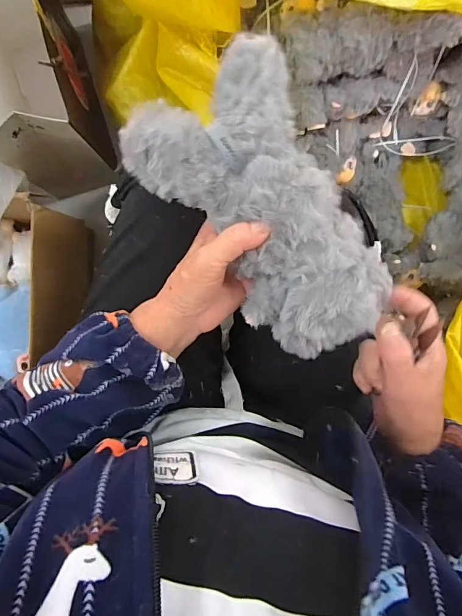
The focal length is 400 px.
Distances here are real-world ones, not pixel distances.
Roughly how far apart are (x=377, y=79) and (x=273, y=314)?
19.40 inches

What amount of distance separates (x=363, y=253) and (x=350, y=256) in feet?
0.044

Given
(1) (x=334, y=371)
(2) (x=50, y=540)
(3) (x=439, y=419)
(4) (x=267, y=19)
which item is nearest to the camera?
(2) (x=50, y=540)

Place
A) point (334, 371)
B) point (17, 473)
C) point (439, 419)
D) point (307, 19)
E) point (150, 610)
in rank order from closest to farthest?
1. point (150, 610)
2. point (17, 473)
3. point (439, 419)
4. point (334, 371)
5. point (307, 19)

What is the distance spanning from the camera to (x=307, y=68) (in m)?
0.560

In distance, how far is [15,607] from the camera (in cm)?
16.8

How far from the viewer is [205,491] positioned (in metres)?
0.234

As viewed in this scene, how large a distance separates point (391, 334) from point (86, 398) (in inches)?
8.94

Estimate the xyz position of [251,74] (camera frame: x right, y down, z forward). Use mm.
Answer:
(14, -162, 280)

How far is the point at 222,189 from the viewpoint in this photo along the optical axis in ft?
0.948

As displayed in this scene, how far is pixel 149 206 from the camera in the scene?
0.330 metres

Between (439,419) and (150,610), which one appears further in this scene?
(439,419)

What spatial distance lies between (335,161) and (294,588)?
1.962 ft

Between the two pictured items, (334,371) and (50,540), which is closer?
(50,540)

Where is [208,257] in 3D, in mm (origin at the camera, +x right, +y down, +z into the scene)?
(-16, -36, 288)

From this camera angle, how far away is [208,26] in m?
0.509

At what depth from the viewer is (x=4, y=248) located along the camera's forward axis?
69.7 centimetres

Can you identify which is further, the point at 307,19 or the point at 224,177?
the point at 307,19

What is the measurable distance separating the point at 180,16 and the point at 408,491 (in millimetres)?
555

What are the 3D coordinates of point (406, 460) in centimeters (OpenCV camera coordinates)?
(13.7, 12.0, 31.2)

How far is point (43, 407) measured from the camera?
287 mm

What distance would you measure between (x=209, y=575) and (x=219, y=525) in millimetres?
26

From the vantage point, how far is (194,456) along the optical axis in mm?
265
